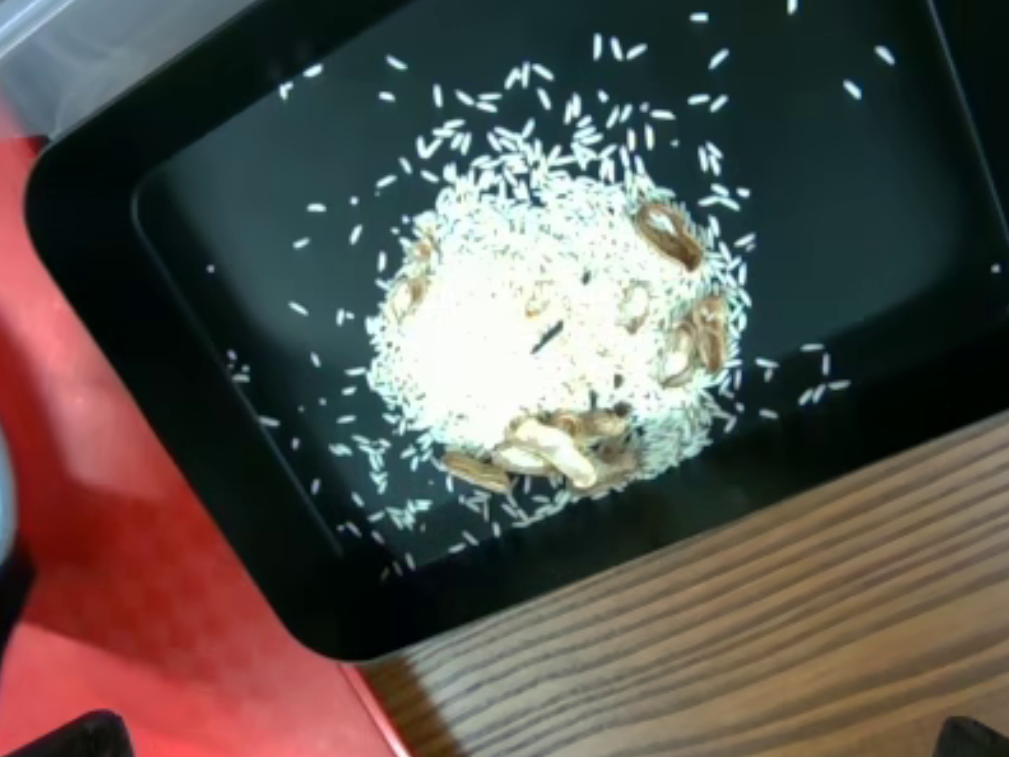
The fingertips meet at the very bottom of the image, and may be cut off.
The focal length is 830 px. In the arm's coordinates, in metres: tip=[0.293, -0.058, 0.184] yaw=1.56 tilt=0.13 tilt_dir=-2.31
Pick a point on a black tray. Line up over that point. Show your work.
Black tray: pixel (936, 263)
Going straight down, the gripper lands at: (589, 370)
Offset right in the picture ≈ 0.104 m
Offset up in the picture ≈ 0.036 m
Picture right, in the arm's axes = (cos(yaw), sin(yaw)) = (cos(1.56), sin(1.56)) = (0.011, 1.000)
Picture up, in the arm's axes = (-sin(yaw), cos(yaw)) = (-1.000, 0.011)
Move = offset right · picture right + offset up · picture up = 0.104 · (0.011, 1.000) + 0.036 · (-1.000, 0.011) = (-0.035, 0.104) m
Goal = tip + move = (0.293, -0.058) + (-0.035, 0.104) = (0.258, 0.046) m
Length of the move = √((-0.035)² + 0.104²) = 0.110 m
Already lined up (within 0.02 m)? 0.110 ≥ 0.02, so no
